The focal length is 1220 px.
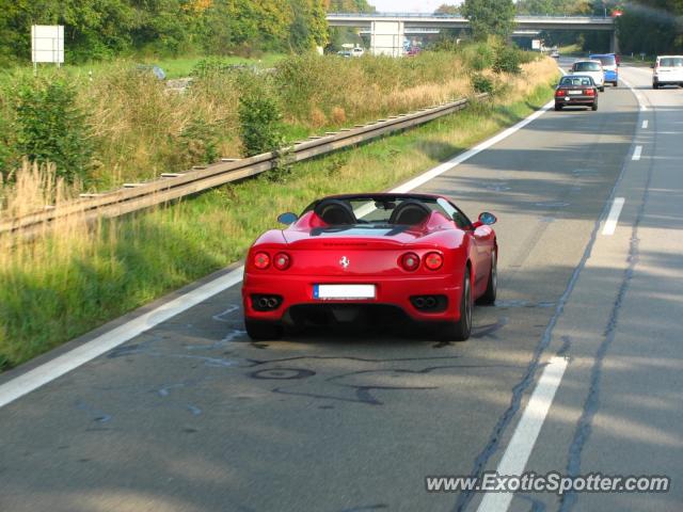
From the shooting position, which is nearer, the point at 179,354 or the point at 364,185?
the point at 179,354

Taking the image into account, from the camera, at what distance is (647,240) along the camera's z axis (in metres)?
13.9

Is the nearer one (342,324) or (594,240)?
(342,324)

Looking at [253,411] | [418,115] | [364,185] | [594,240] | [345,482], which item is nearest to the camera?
[345,482]

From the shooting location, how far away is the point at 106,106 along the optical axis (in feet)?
61.5

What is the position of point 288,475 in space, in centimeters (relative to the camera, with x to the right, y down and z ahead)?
(-24, 98, 542)

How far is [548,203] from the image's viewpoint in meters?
17.6

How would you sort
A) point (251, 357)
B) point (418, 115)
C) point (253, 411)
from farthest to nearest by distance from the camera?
1. point (418, 115)
2. point (251, 357)
3. point (253, 411)

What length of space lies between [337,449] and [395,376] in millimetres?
1692

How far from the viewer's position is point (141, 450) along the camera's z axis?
19.1ft

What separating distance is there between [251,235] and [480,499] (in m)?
8.76

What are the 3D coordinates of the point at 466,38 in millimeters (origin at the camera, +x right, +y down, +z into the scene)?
(7662, -13271, 74438)

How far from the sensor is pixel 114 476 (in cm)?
540

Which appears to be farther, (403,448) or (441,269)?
(441,269)

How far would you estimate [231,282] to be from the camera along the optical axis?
1109 cm

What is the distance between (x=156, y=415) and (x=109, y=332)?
8.11 feet

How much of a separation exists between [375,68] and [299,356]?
30.7m

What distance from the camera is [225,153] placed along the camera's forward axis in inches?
776

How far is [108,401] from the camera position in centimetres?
685

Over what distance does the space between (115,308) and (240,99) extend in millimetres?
10061

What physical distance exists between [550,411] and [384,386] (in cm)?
109

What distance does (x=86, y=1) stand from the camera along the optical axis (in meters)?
79.1

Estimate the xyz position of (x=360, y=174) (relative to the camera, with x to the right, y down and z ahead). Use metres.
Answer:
(0.30, -1.33, 19.83)
